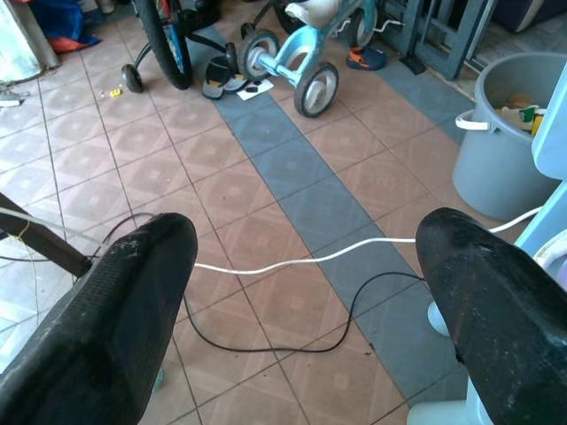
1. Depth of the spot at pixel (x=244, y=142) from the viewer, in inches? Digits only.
46.0
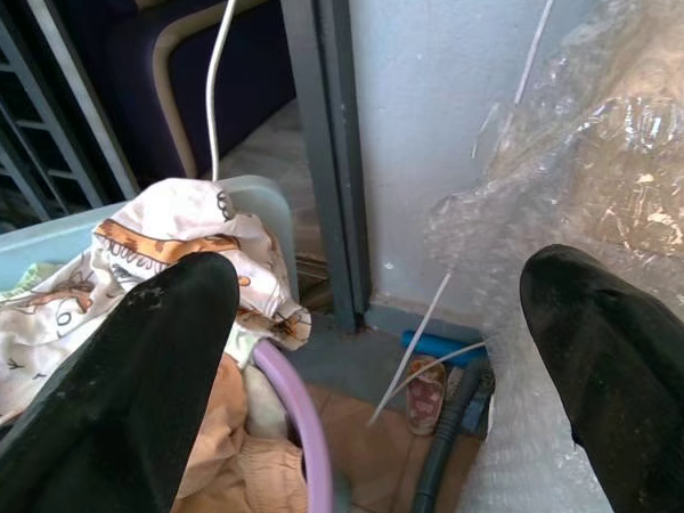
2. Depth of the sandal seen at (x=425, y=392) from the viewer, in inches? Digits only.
35.6
